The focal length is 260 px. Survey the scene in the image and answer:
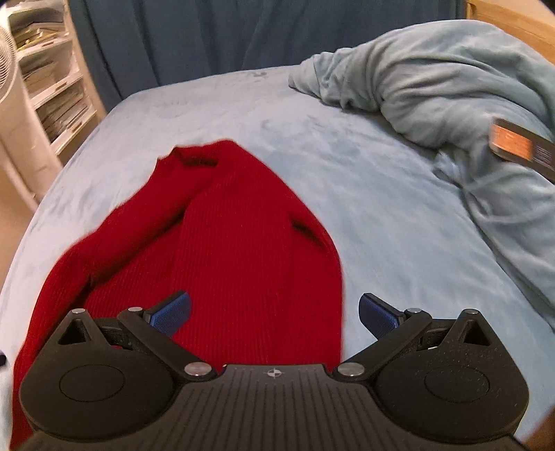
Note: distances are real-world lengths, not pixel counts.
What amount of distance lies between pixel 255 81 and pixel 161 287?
925 millimetres

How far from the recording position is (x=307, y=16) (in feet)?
2.899

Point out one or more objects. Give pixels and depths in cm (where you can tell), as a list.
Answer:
- pale blue plush bed cover [375,194]: 42.4 cm
- flat dark phone [520,147]
- rumpled grey-blue blanket [451,87]: 36.4 cm

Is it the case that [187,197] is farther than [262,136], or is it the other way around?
[262,136]

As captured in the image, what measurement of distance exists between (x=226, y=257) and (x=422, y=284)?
263 millimetres

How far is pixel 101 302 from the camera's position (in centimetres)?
27.5

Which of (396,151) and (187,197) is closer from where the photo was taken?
(187,197)

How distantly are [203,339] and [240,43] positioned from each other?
125.8 centimetres

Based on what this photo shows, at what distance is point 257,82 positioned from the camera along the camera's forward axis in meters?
0.915

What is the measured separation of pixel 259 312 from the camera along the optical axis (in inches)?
11.04

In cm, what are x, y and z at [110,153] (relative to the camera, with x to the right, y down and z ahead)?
(-50.1, -23.8, 63.6)

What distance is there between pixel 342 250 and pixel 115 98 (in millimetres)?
1360

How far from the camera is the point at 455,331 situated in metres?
0.066

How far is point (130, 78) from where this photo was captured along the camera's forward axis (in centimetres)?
96.8

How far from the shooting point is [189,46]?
3.060ft

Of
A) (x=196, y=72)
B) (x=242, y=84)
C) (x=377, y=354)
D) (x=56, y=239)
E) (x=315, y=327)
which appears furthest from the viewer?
(x=196, y=72)

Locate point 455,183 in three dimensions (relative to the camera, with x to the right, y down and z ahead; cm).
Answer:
(35.3, -9.8, 41.7)

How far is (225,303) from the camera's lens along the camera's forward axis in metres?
0.285
